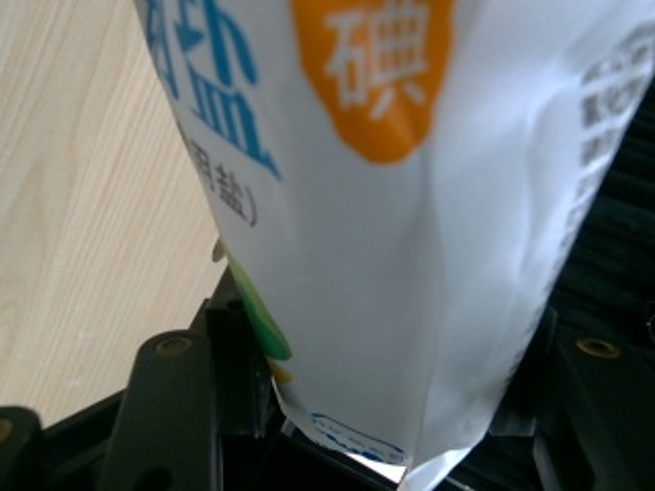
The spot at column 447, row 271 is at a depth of 5.5 cm.
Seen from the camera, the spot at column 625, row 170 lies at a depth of 222.7 cm.
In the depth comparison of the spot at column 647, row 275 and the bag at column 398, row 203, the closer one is the bag at column 398, row 203.
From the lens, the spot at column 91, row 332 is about 30.4 cm away.
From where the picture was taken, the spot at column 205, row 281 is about 47.0 cm away.
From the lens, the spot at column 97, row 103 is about 21.3 cm away.
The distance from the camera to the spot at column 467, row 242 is 5.3 cm.
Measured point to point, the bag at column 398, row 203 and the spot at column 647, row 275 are 273.8 cm apart.
